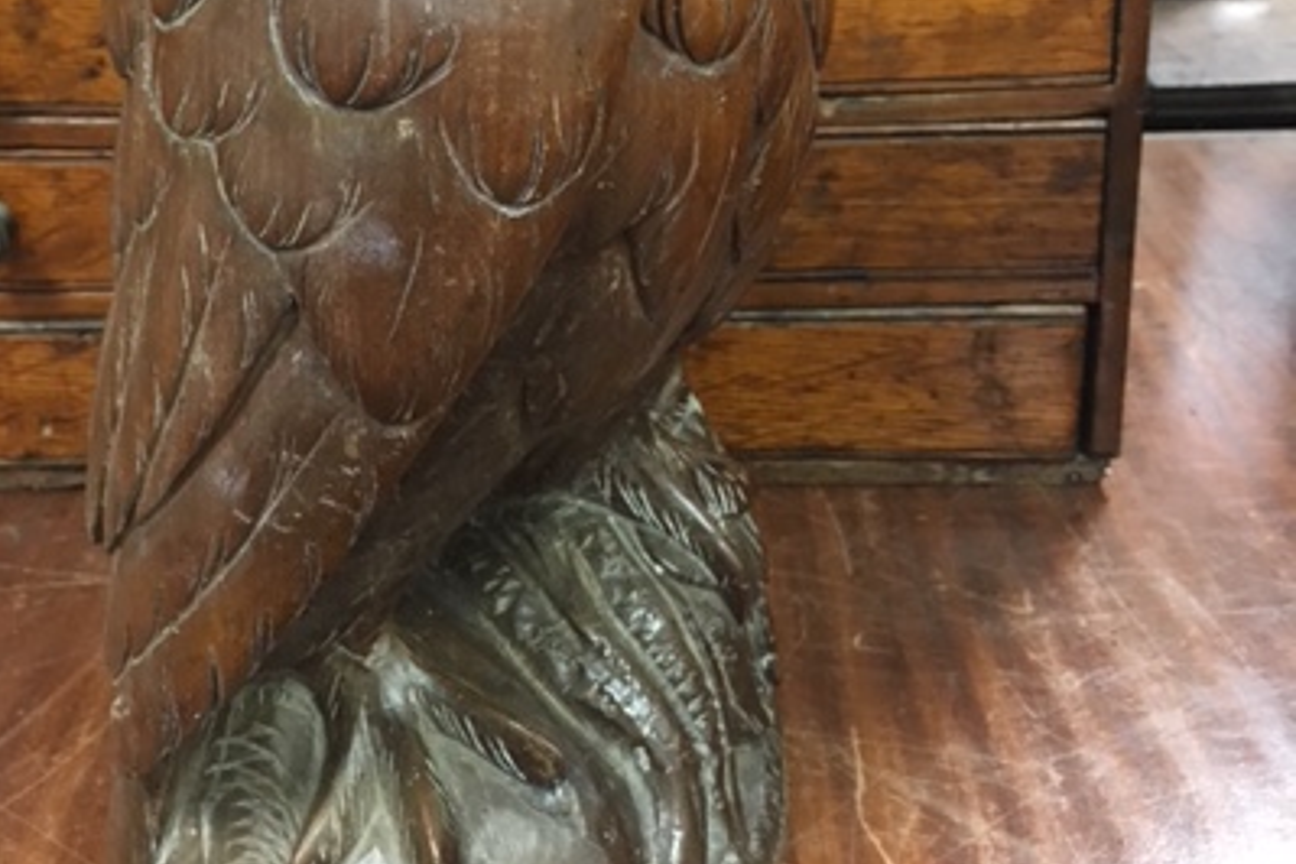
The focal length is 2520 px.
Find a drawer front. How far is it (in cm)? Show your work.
Position in the image: (898, 384)
Edges: (693, 384), (1083, 384)
Size in the image = 1083 - 693 = 390 px
Real size ≈ 9.5 cm
Distance from the camera = focal length · real size / size in the image = 2520 · 9.5 / 390 = 61.4 cm
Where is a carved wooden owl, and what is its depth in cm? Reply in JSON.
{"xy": [449, 147], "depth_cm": 37.0}
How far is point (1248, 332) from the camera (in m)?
0.70
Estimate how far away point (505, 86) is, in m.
0.37
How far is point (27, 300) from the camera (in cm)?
61.6
